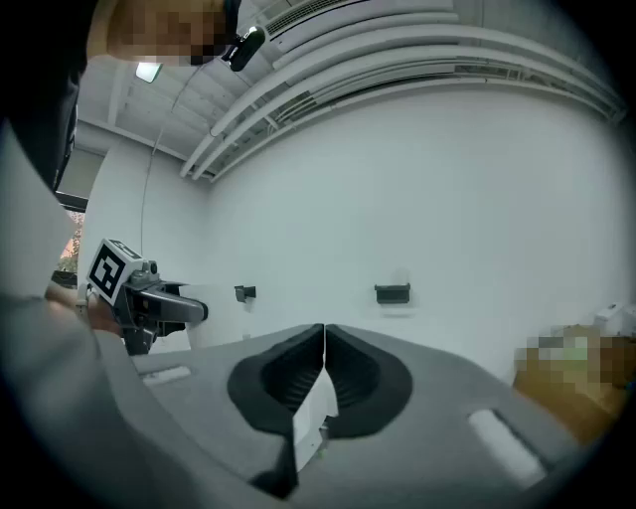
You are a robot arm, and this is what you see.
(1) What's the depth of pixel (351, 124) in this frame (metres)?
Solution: 0.979 metres.
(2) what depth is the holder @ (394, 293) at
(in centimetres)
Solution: 68.7 centimetres.
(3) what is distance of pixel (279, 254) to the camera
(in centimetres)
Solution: 113.5 centimetres.
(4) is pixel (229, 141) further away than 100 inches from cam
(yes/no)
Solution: No.
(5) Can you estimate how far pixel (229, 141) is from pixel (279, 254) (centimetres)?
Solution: 135.8 centimetres.
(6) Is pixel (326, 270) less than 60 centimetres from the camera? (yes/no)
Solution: No.
